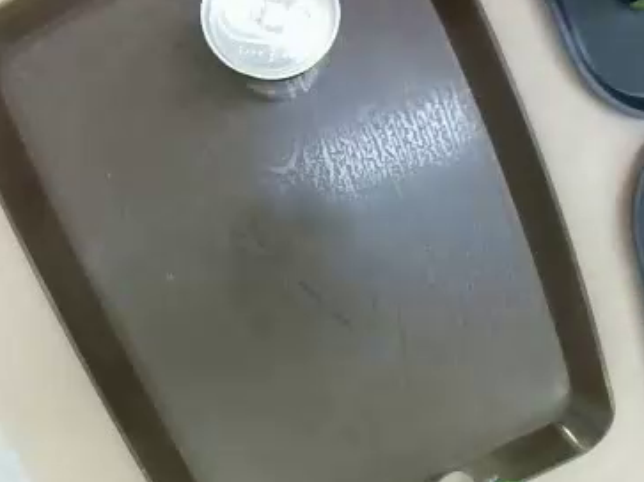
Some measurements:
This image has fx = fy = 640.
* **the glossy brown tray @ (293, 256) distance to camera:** 369 millimetres.
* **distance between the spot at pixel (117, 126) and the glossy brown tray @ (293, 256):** 126 millimetres.
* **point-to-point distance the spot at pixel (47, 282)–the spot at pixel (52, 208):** 46 millimetres.
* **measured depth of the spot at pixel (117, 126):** 352 millimetres.
